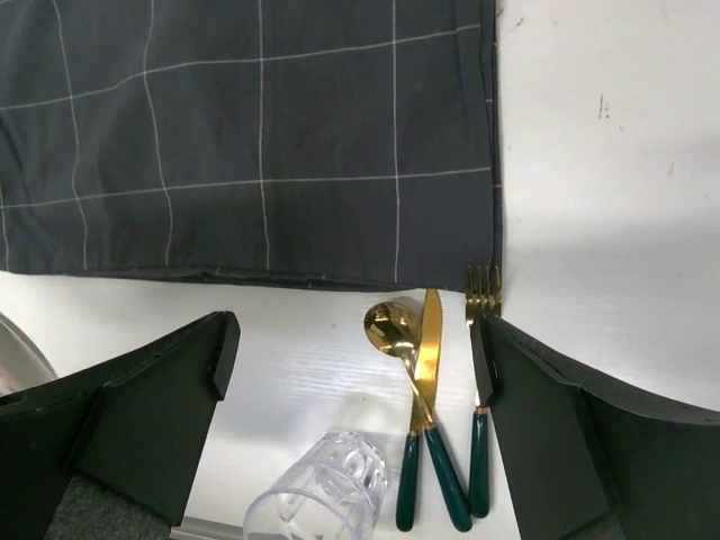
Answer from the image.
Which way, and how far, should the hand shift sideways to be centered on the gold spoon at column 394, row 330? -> 2.3 cm to the right
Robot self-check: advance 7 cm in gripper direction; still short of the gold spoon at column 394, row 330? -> yep
